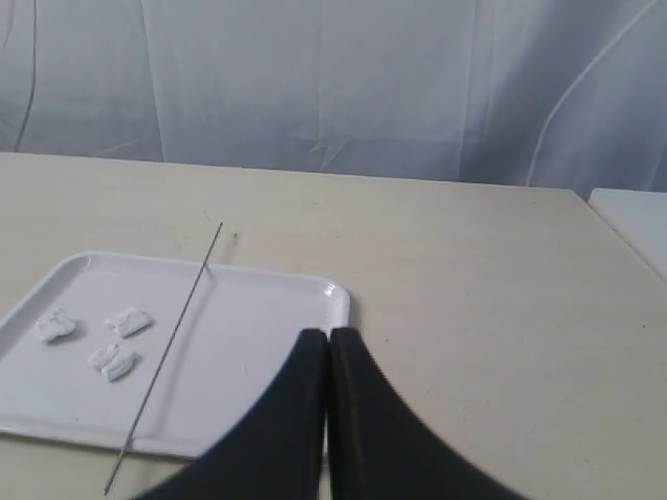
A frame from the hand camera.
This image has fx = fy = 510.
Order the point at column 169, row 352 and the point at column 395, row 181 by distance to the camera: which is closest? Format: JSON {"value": "point at column 169, row 352"}
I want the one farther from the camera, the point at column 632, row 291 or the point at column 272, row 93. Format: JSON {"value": "point at column 272, row 93"}
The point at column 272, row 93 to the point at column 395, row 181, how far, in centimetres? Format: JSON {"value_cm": 23.0}
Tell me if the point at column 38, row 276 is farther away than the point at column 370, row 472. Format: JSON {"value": true}
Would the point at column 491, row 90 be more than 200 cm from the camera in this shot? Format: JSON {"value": false}
